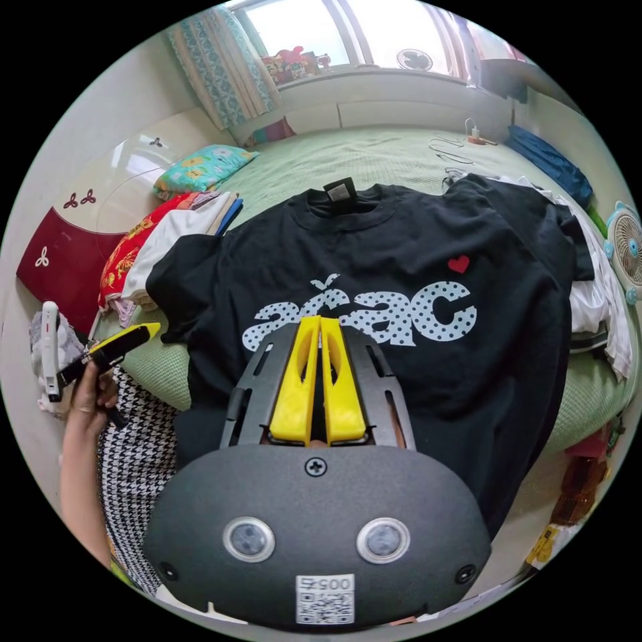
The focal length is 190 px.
1. Along the optical axis, what's the offset from pixel (461,219) to pixel (196,224)? A rough figure will do.
14 cm
2. From the camera's point of view, how much farther is pixel (338,198) than pixel (372,277)? A rough figure will do.
6 cm
3. So which is further, pixel (263,170) or pixel (420,177)?
pixel (263,170)
4. If I'm looking through this camera, how far away is pixel (375,206)? A rough figure will do.
29 cm
5. I'd like to know the distance between pixel (461,219) and pixel (375,206). A rough figure will do.
15 cm
